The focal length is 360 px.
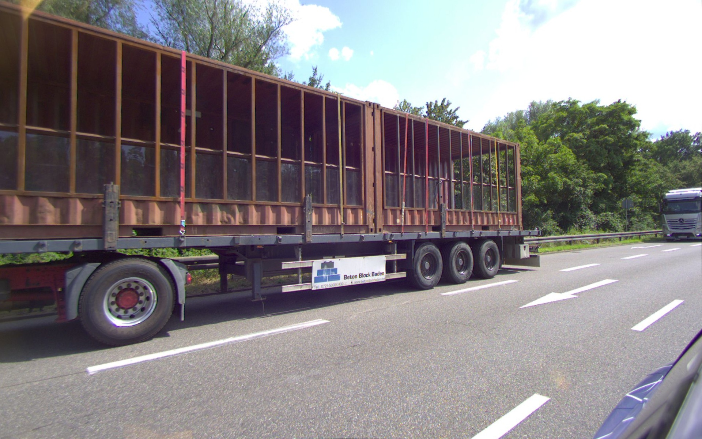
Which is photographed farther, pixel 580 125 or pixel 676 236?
pixel 580 125

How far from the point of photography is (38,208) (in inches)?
164

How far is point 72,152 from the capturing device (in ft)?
20.5

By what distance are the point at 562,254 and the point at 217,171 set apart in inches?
638

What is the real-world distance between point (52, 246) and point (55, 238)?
91mm

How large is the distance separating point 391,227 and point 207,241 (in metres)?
3.80

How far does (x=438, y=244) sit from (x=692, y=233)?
29.0 meters

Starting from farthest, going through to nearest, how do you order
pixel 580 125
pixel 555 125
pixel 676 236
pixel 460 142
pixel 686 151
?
pixel 686 151 → pixel 555 125 → pixel 580 125 → pixel 676 236 → pixel 460 142

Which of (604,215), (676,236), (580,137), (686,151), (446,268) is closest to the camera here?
(446,268)

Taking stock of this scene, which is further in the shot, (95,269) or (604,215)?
(604,215)

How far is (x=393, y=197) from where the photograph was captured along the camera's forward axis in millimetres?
10961

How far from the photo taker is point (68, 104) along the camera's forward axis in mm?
6272

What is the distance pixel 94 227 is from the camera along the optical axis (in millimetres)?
4476

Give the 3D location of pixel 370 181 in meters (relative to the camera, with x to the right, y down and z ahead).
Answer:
(0.48, -0.65, 7.27)

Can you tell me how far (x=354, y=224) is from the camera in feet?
23.0

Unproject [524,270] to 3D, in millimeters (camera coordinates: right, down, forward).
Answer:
(5432, 1632, 11073)

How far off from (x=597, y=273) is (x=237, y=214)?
400 inches

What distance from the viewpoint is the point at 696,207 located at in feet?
87.5

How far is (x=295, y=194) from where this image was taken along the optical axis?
895 cm

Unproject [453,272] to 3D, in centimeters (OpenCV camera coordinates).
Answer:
(261, 135, 886)

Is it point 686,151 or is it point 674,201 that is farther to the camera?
point 686,151

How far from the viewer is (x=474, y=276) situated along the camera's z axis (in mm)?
10265

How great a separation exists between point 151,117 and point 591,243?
2441 cm
